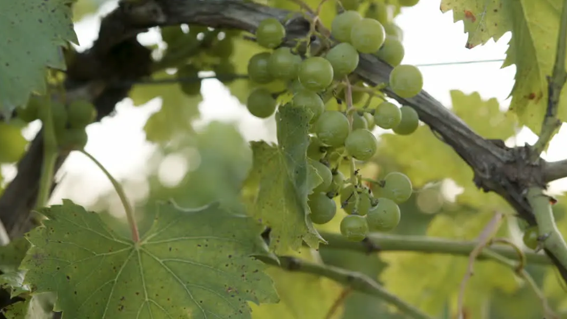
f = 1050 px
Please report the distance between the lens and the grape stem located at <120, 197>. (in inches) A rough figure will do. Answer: It's 19 in away.
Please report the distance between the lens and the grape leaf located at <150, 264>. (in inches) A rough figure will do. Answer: It's 18 in away.
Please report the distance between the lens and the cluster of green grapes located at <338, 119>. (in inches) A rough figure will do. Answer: It's 17 in away.
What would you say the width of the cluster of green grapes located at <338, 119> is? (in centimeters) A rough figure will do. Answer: I'd say 7 cm.
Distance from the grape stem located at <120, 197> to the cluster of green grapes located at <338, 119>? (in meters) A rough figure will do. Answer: approx 0.12 m
